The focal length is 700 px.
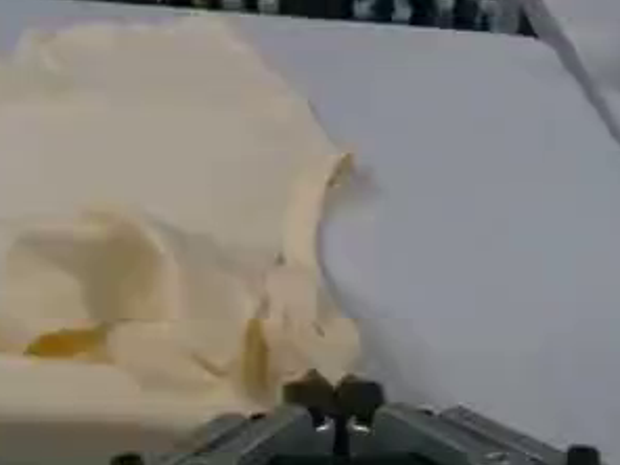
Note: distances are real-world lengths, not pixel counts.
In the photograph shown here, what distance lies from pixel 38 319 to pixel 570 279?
24.3 centimetres

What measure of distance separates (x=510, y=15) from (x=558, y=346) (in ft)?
3.10

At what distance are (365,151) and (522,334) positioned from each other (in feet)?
0.55

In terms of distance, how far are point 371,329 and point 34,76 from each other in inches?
12.46

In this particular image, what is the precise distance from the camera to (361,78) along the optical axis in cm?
52.0

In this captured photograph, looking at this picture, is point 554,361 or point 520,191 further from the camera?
point 520,191

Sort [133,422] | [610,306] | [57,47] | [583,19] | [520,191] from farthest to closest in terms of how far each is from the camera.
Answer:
1. [583,19]
2. [57,47]
3. [520,191]
4. [610,306]
5. [133,422]

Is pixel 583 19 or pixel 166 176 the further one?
pixel 583 19

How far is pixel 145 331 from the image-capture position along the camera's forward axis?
260 millimetres

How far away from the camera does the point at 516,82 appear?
0.53 metres

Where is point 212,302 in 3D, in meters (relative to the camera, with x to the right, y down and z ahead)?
(-0.038, 0.028, 0.271)

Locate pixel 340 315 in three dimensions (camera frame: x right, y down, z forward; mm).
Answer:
(13, 35, 289)

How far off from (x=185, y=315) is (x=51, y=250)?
0.225ft

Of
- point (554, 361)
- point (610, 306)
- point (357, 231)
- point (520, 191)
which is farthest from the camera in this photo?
point (520, 191)

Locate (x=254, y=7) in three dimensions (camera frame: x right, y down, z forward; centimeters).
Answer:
(-11.0, -44.5, 138.5)

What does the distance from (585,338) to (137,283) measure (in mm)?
193

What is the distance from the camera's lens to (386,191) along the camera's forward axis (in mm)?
391

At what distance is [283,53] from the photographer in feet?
1.80

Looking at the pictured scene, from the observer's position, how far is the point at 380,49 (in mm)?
571

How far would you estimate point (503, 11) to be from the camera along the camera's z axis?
3.713 ft

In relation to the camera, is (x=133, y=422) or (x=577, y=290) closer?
(x=133, y=422)

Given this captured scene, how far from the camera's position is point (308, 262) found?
0.33 m

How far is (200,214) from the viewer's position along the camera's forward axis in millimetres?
358
